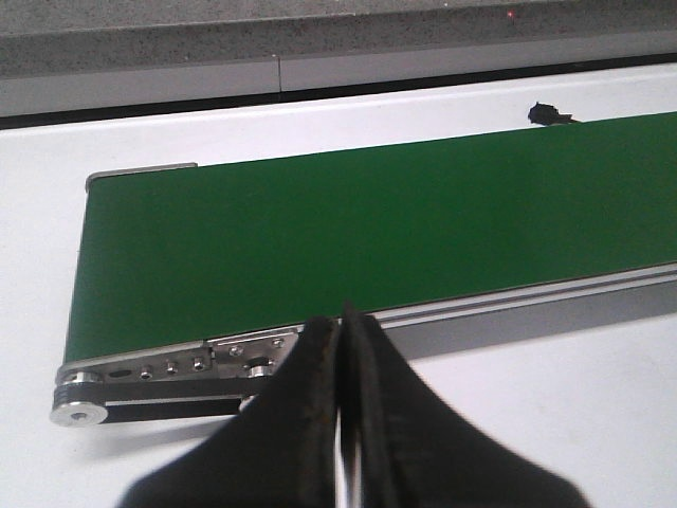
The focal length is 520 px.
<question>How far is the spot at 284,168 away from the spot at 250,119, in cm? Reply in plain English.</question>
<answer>The segment joining the spot at 284,168 and the spot at 250,119 has a length of 17.5 cm.</answer>
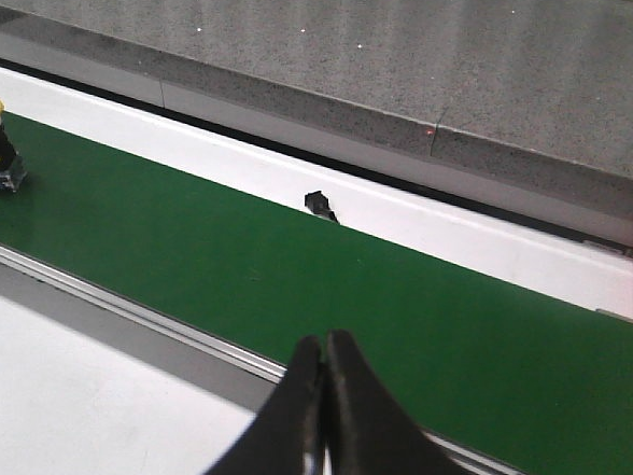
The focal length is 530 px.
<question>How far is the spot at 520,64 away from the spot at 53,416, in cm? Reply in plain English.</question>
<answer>The segment joining the spot at 520,64 and the spot at 53,416 has a length of 62.8 cm.</answer>
